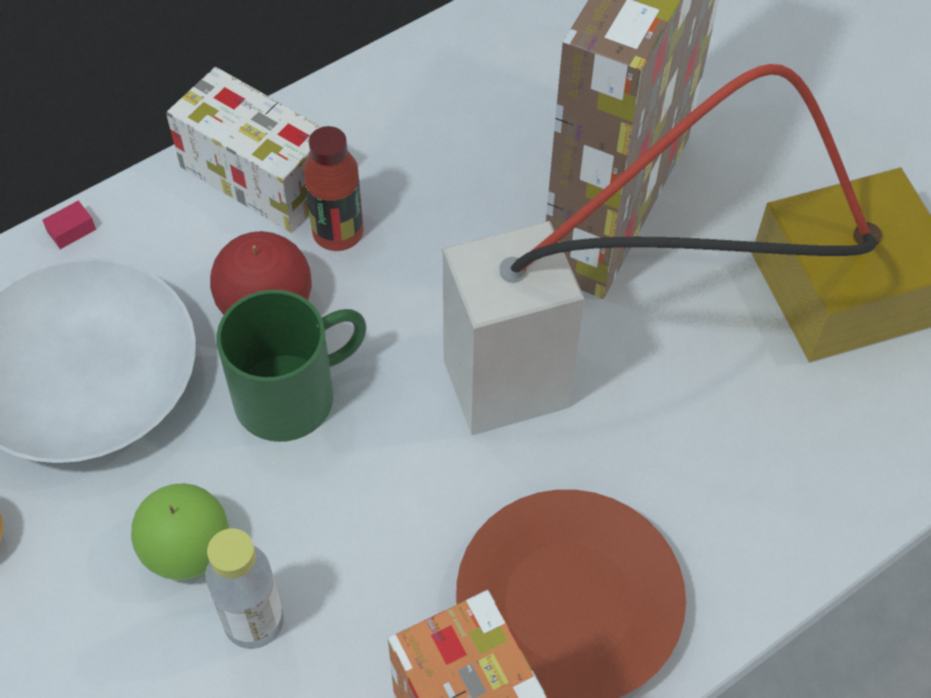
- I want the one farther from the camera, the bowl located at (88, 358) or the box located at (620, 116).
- The bowl
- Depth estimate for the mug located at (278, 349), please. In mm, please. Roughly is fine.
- 1142 millimetres
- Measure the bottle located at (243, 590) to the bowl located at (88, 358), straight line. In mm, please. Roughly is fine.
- 298 millimetres
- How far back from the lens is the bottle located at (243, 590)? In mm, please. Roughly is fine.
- 944 millimetres
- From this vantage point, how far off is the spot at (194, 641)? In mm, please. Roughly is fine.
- 1028 millimetres
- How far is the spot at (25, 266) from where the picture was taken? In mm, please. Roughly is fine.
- 1199 millimetres
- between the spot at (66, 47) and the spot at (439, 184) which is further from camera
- The spot at (66, 47)
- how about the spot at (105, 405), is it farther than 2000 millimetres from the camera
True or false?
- False
